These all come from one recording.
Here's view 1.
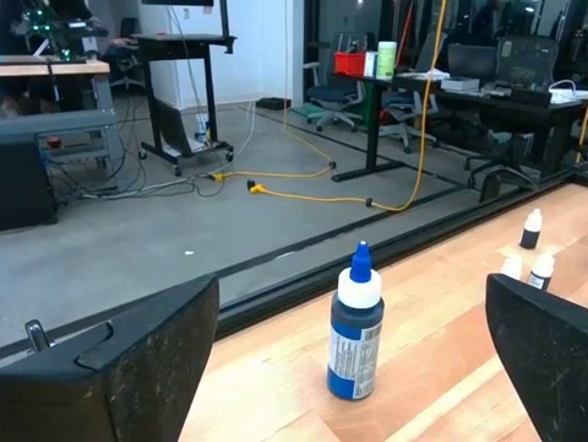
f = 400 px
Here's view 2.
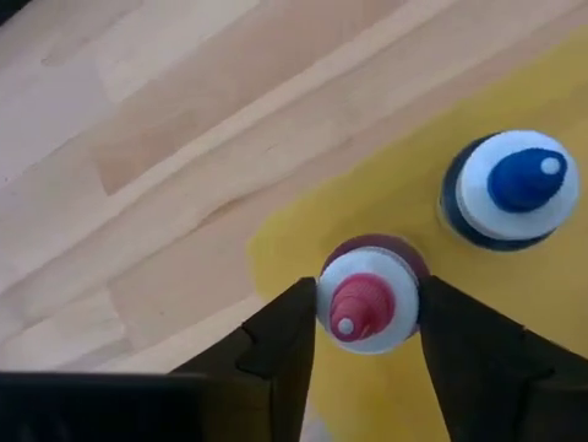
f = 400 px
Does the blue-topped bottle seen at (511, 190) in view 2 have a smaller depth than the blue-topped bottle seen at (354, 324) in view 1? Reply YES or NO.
YES
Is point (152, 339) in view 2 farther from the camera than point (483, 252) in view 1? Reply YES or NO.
NO
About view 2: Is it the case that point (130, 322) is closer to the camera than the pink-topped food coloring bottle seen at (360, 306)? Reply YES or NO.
NO
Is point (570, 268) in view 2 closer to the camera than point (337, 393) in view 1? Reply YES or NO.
YES
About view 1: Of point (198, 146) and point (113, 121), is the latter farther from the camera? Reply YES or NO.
NO
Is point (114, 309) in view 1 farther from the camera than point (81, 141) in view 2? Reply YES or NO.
YES
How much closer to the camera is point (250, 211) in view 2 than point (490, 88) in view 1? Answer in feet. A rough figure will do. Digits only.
6
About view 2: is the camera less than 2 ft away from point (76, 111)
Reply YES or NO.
YES
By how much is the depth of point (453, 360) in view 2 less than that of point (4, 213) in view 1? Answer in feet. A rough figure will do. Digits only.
7
